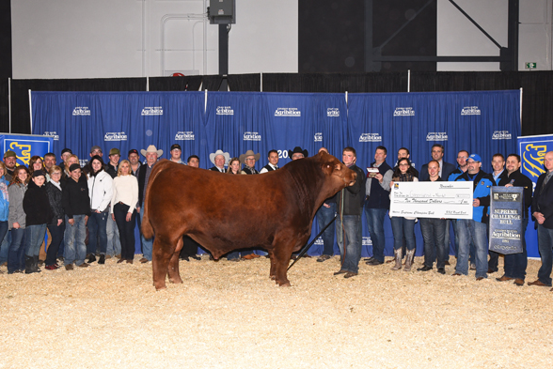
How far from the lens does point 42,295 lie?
15.9 feet

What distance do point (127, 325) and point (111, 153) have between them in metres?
4.16

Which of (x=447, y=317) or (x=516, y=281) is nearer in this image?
(x=447, y=317)

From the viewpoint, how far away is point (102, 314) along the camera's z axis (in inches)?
164

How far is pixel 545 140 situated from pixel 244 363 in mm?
6949

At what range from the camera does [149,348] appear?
3.31 metres

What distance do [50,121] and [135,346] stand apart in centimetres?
664

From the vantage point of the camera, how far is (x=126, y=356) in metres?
3.16

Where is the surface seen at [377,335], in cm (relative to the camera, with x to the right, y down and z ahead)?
(90, 135, 368)

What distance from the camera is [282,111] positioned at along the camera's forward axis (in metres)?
8.47

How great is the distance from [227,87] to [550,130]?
7356 millimetres

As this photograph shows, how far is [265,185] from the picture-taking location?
5.12m

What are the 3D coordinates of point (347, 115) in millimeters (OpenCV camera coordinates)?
(1427, -1380, 8411)

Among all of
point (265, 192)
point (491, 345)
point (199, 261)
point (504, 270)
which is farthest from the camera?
point (199, 261)

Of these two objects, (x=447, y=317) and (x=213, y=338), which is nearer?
(x=213, y=338)

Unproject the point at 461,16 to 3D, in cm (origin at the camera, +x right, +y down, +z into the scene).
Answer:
(485, -442, 1110)

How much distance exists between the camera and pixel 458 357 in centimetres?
323

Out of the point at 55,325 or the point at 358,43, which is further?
the point at 358,43

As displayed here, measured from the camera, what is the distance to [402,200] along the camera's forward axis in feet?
20.8

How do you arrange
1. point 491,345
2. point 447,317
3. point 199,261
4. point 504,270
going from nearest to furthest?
1. point 491,345
2. point 447,317
3. point 504,270
4. point 199,261

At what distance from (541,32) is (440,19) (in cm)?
258

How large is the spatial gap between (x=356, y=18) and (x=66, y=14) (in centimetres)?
779

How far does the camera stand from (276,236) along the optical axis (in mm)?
5096
